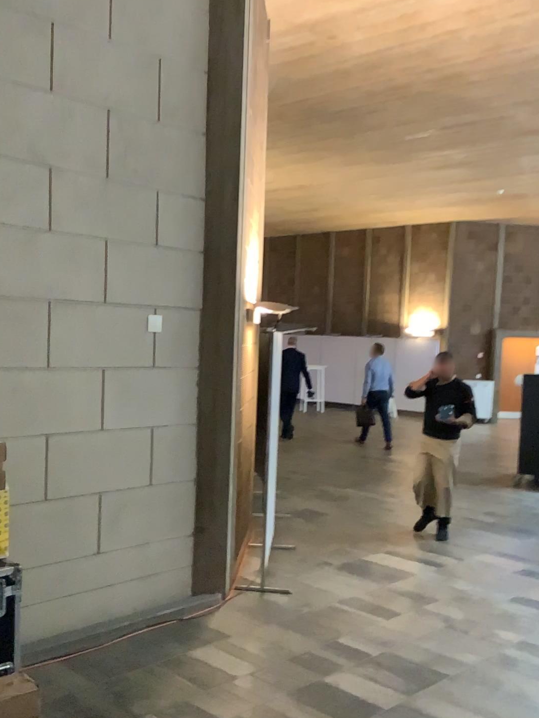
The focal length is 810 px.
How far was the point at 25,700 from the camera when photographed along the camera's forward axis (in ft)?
11.4

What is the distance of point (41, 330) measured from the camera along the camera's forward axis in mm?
4701

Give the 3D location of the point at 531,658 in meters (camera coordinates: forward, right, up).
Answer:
(4.77, 1.56, -1.79)

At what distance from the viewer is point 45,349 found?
4.72 meters

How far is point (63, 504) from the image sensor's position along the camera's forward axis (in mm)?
4828

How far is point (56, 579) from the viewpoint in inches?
189

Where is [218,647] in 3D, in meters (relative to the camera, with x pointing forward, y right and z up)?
(4.75, -0.30, -1.72)

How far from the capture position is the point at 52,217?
4.71 metres

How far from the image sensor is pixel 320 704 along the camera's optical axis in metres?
4.08

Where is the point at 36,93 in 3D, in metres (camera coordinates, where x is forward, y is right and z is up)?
(4.57, -1.30, 1.49)

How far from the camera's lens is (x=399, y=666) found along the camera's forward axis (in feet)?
15.0

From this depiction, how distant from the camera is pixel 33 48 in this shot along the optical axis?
14.8 ft
